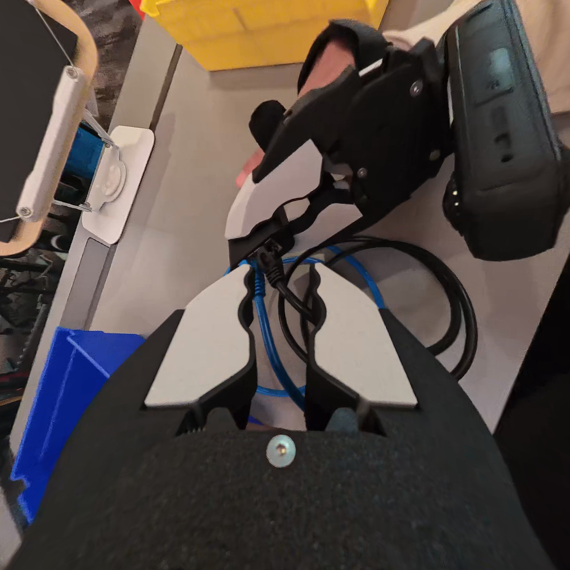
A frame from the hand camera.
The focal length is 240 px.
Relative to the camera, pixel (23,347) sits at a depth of 85.9 inches.
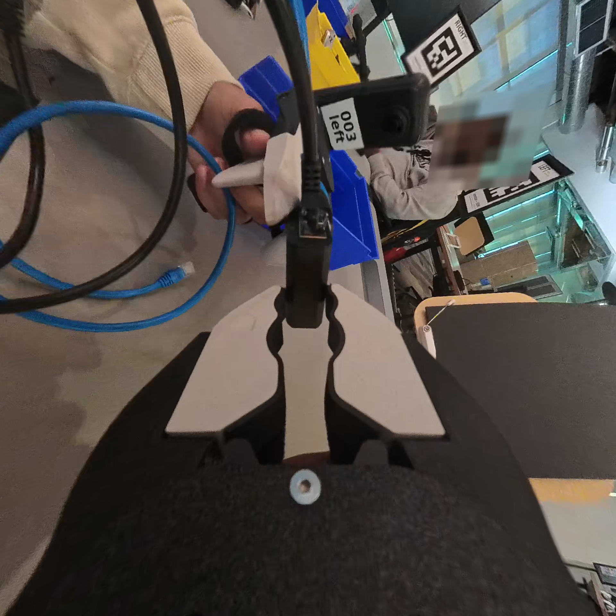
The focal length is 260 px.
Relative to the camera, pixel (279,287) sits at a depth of 4.8 inches.
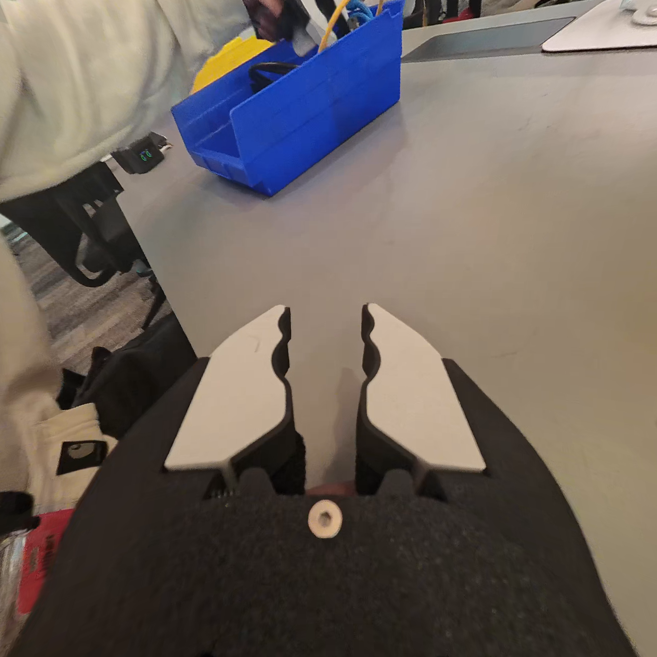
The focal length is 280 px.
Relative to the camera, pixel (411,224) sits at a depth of 10.1 inches.
